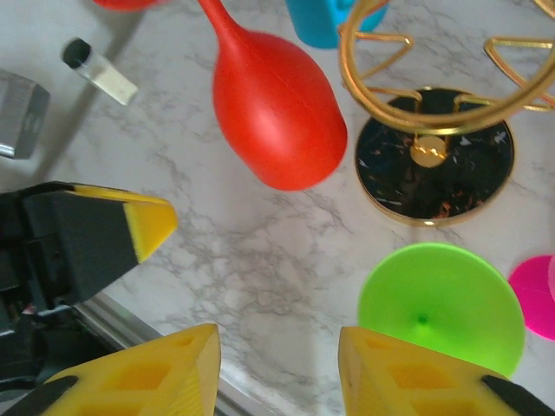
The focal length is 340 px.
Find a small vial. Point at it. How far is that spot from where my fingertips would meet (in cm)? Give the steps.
Where the fingertips would meet: at (279, 342), depth ≈ 9.3 cm
Small vial: at (81, 58), depth ≈ 47.9 cm
Ahead = object depth - fingertip depth = 47.9 - 9.3 = 38.6 cm
Right of the fingertips ≈ -27.7 cm
Down from the fingertips ≈ -25.2 cm
Total distance = √(ahead² + right² + down²) = √(38.6² + (-27.7)² + (-25.2)²) = 53.8 cm
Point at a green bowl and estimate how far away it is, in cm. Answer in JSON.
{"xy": [434, 296], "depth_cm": 19.6}
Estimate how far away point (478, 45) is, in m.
0.389
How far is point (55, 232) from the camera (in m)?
0.176
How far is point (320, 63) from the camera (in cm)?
45.6
